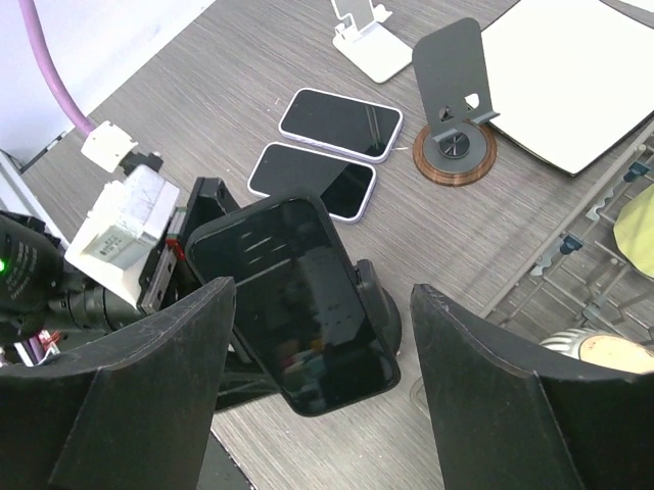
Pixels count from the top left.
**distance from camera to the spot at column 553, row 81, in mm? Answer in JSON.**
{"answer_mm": 453}

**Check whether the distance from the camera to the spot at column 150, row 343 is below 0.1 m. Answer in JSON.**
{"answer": true}

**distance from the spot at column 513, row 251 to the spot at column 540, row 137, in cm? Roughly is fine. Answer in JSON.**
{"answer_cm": 13}

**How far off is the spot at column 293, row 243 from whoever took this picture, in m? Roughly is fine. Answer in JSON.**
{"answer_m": 0.20}

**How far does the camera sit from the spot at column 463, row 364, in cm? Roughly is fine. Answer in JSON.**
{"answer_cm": 9}

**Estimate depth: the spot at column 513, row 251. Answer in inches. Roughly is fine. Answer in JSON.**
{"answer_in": 16}

